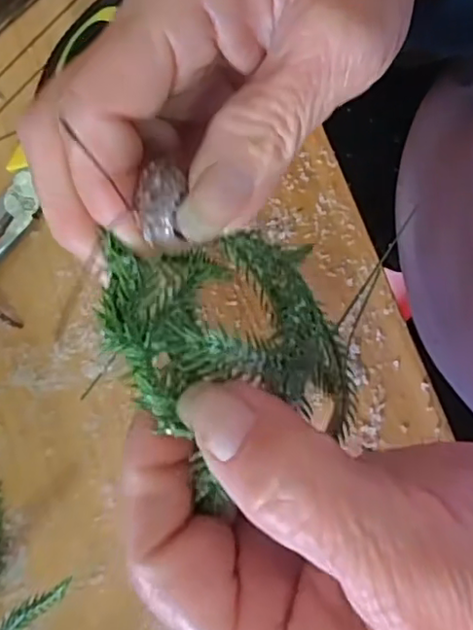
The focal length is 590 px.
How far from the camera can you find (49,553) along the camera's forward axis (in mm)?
271

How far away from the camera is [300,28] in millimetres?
129

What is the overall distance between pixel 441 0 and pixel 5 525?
27.6 centimetres

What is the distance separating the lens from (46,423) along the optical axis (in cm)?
26.7

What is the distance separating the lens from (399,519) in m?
0.13

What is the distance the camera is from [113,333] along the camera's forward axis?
141mm

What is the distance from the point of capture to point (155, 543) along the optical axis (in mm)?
147

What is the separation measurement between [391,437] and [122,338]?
16.1 cm

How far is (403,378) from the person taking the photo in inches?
10.54

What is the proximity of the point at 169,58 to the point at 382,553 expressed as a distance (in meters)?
0.11

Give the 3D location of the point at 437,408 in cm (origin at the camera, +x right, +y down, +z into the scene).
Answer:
(8.4, 3.4, 26.8)

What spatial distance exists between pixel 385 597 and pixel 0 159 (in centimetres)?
22.6

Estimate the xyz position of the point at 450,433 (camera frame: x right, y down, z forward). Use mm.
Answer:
(88, 43, 266)

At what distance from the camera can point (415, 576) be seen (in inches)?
4.88

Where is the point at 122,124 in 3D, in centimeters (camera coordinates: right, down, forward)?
(-2.8, -4.6, 13.3)

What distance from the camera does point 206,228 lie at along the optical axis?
0.14 m
